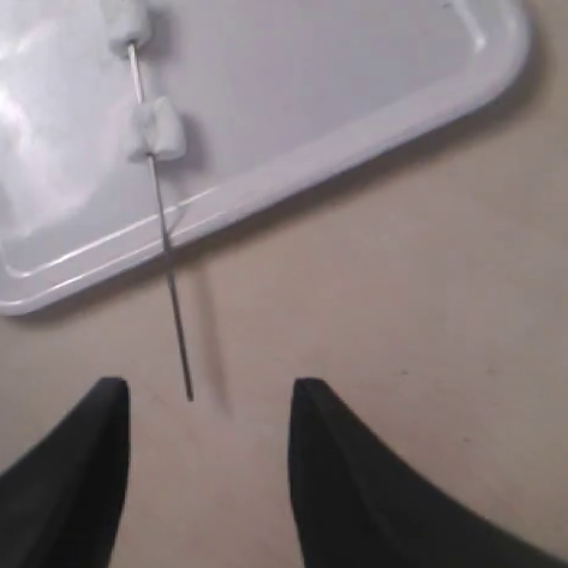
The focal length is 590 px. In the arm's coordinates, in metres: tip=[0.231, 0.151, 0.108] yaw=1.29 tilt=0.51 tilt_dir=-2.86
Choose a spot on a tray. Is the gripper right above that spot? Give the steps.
Tray: pixel (292, 90)
Spot straight below the gripper: (294, 363)
Error right in the picture ≈ -0.003 m
Error up in the picture ≈ 0.114 m
Picture right, in the arm's axes = (cos(yaw), sin(yaw)) = (cos(1.29), sin(1.29)) = (0.277, 0.961)
Picture up, in the arm's axes = (-sin(yaw), cos(yaw)) = (-0.961, 0.277)
Move = error right · picture right + error up · picture up = -0.003 · (0.277, 0.961) + 0.114 · (-0.961, 0.277) = (-0.110, 0.029) m
New position = tip + move = (0.231, 0.151) + (-0.110, 0.029) = (0.121, 0.180) m
Length of the move = √((-0.110)² + 0.029²) = 0.114 m
Lined up (within 0.02 m)? 0.114 ≥ 0.02, so no
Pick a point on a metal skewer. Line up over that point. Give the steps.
Metal skewer: pixel (132, 47)
Spot straight below the gripper: (294, 363)
Error right in the picture ≈ -0.075 m
Error up in the picture ≈ 0.139 m
Picture right, in the arm's axes = (cos(yaw), sin(yaw)) = (cos(1.29), sin(1.29)) = (0.277, 0.961)
Picture up, in the arm's axes = (-sin(yaw), cos(yaw)) = (-0.961, 0.277)
Move = error right · picture right + error up · picture up = -0.075 · (0.277, 0.961) + 0.139 · (-0.961, 0.277) = (-0.154, -0.034) m
New position = tip + move = (0.231, 0.151) + (-0.154, -0.034) = (0.077, 0.117) m
Length of the move = √((-0.154)² + (-0.034)²) = 0.158 m
Lined up before the move (within 0.02 m)? 0.158 ≥ 0.02, so no
